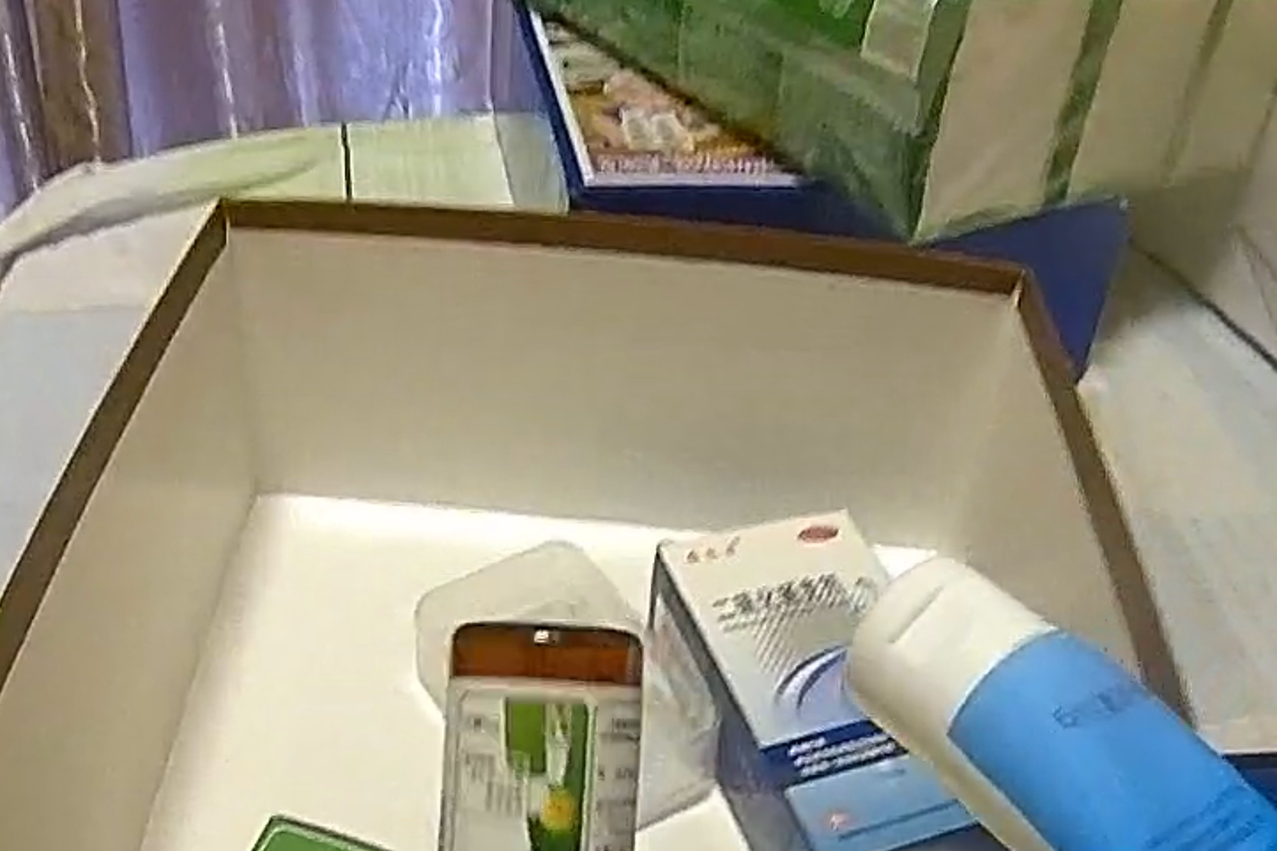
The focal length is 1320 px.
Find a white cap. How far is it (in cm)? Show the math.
Position in the image: (938, 628)
Opposite edges: (874, 719), (991, 584)
Span in the image = sqrt((991 - 874)^2 + (719 - 584)^2) = 179 px
Real span ≈ 2.6 cm
Distance from the camera = focal length * real span / span in the image = 1320 * 2.6 / 179 = 19.2 cm
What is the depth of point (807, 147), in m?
0.44
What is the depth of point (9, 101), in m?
1.36
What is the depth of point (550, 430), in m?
0.43
